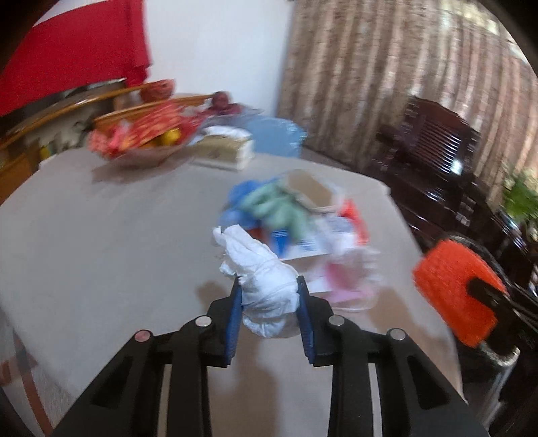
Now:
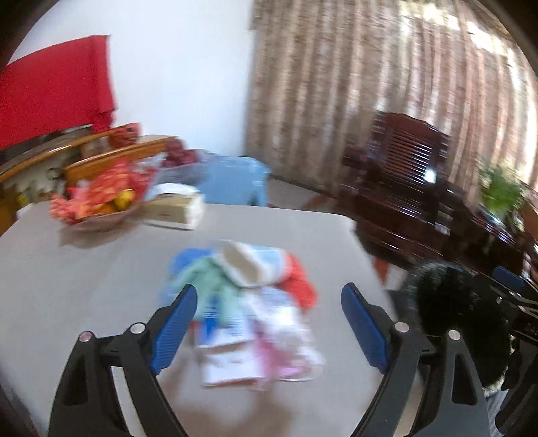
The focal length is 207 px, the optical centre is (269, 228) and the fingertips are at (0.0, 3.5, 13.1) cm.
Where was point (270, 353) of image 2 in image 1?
[335, 275]
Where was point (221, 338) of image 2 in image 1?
[294, 252]
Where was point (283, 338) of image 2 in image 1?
[351, 256]
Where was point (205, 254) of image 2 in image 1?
[272, 182]
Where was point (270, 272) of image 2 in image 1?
[340, 199]
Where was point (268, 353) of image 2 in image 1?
[332, 275]
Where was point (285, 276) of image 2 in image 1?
[343, 212]
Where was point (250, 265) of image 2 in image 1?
[324, 188]
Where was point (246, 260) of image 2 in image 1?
[319, 184]
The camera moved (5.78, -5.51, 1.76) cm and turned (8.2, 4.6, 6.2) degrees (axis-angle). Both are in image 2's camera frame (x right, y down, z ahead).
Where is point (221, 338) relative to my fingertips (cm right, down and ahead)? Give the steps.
In image 1: (294, 252)
Lens distortion: too large to triangulate
Estimated depth: about 17.2 cm
Right of the camera: about -4.5 cm
Down from the camera: about 10.3 cm
From the fingertips = (right, down, depth) - fingertips = (-4.5, 10.3, 17.2) - (0.0, 3.5, 13.1) = (-4.5, 6.8, 4.1) cm
If I closed now, would that point be between the fingertips? no
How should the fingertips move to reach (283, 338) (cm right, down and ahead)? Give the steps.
In image 1: (351, 256)
Lens distortion: too large to triangulate
Estimated depth: about 17.5 cm
Right of the camera: about 1.3 cm
Down from the camera: about 10.3 cm
From the fingertips = (right, down, depth) - fingertips = (1.3, 10.3, 17.5) - (0.0, 3.5, 13.1) = (1.3, 6.8, 4.4) cm
If I closed now, would that point be between the fingertips? no
